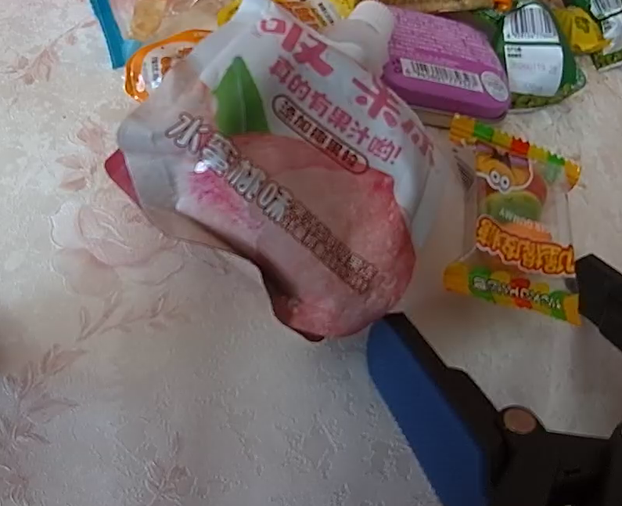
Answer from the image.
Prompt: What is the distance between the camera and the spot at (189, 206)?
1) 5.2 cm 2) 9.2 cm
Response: 2

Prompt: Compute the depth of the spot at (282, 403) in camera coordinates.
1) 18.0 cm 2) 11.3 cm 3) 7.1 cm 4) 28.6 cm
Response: 2

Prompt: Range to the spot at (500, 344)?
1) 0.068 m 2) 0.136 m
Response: 2

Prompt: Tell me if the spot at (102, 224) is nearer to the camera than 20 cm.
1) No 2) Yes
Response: 2

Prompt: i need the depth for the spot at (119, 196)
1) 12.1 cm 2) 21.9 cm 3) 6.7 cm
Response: 1

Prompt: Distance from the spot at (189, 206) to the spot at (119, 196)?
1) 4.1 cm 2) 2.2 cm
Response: 1

